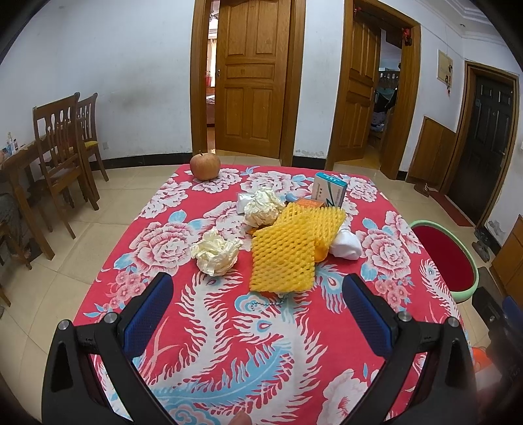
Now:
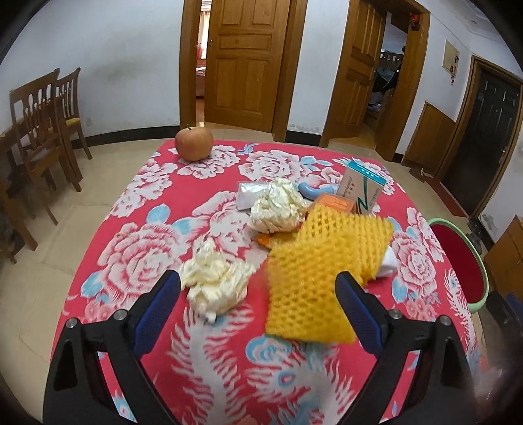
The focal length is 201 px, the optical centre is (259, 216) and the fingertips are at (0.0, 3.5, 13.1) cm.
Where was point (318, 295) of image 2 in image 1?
[284, 258]
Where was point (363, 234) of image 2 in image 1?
[320, 219]
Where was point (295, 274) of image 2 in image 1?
[269, 246]
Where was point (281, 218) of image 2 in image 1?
[264, 213]
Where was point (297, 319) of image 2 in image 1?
[270, 276]
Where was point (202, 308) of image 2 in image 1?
[205, 266]
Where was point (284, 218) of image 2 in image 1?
[266, 212]
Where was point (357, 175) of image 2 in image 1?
[322, 181]
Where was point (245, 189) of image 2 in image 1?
[242, 197]
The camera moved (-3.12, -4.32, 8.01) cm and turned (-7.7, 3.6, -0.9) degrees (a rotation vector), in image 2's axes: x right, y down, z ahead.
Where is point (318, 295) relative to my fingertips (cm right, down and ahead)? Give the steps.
In image 1: (284, 258)
Lens distortion: too large to triangulate
Estimated depth ≈ 13.7 cm
Right of the camera ≈ 4.4 cm
Down from the camera ≈ 5.9 cm
Offset = (right, down, depth) - fingertips = (4.4, 5.9, 13.7) - (0.0, 3.5, 13.1) = (4.4, 2.4, 0.6) cm
Would closing now pinch that exact spot? no
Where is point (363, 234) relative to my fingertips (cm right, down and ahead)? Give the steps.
In image 1: (320, 219)
Lens distortion: too large to triangulate
Estimated depth ≈ 15.4 cm
Right of the camera ≈ 8.8 cm
Down from the camera ≈ 1.6 cm
Offset = (right, down, depth) - fingertips = (8.8, 1.6, 15.4) - (0.0, 3.5, 13.1) = (8.8, -1.9, 2.3) cm
Would closing now pinch that exact spot? no
